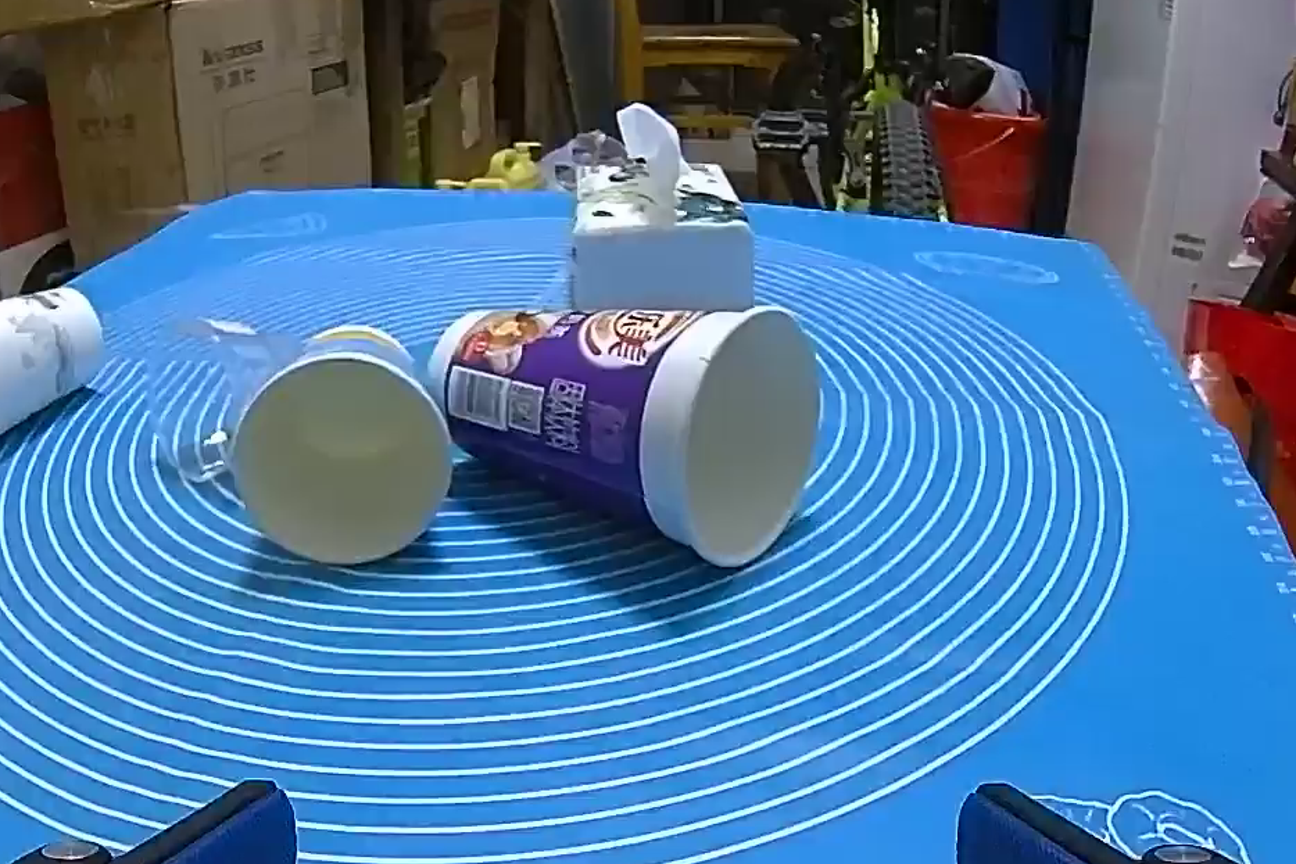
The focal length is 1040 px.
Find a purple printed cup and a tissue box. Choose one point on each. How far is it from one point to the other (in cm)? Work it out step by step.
Purple printed cup: at (679, 420), depth ≈ 28.8 cm
Tissue box: at (632, 257), depth ≈ 49.4 cm
Difference across the image ≈ 10.9 cm
Depth difference = 49.4 - 28.8 = 20.6 cm
Distance = √(difference across the image² + depth difference²) = √(10.9² + 20.6²) = 23.3 cm
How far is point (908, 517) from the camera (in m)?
0.36
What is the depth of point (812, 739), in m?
0.27
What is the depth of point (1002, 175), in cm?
202.3
